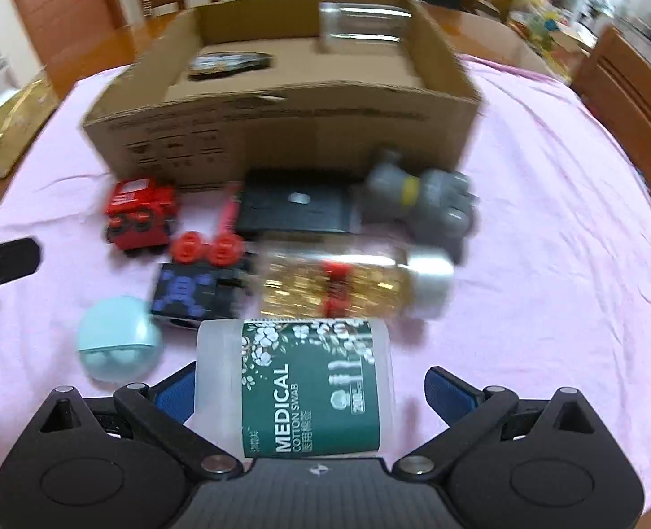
How far does the point at x=176, y=112 lie from the point of view of this shot?
a: 3.2in
b: 12.8in
c: 1.6in
d: 6.4in
Answer: d
Tell me how far into the scene the cardboard box located at x=285, y=121 sits, measured from the camera.
a: 6.9in
b: 2.0in
c: 3.7in
Answer: a
Range to the red toy train located at x=139, y=216?
a: 3.7in
b: 7.0in
Answer: b
Could you estimate how far the cotton swab jar located at x=305, y=386 is from the camera?
a: 2.5in
b: 4.2in
Answer: b
